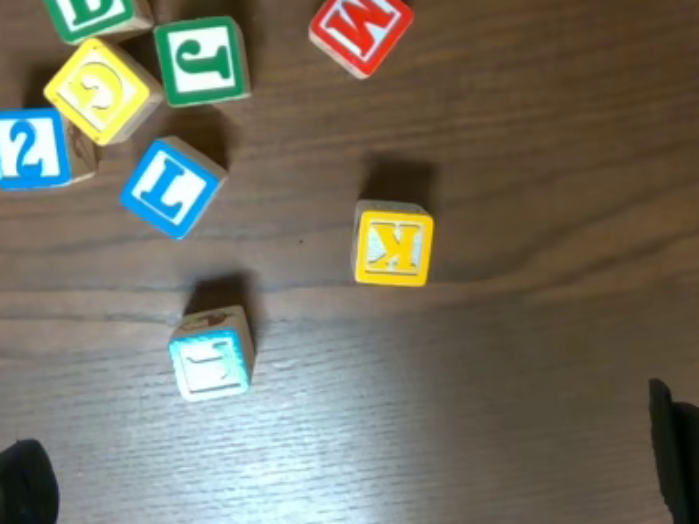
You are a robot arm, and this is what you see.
### Sweeping upward from the bottom border of the picture, would the blue-faced cube at [214, 351] be reached before the yellow cube at [104, 90]? Answer in JSON.
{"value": "yes"}

### When a scanner sweeps this picture from top to bottom, does it reach the blue-faced cube at [214, 351] later than the yellow cube at [104, 90]? Answer in JSON.
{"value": "yes"}

### In a horizontally flipped copy of this image, which side of the blue-faced cube at [214, 351] would the yellow cube at [104, 90] be on, left or right? Answer in JSON.
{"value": "right"}

### If the blue-faced cube at [214, 351] were slid left in the camera's view with the gripper held still, would the two get closer? Answer in JSON.
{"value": "no"}

### To drag the yellow cube at [104, 90] toward the centre of the photo, which way should it be pulled, left or right? Answer in JSON.
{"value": "right"}

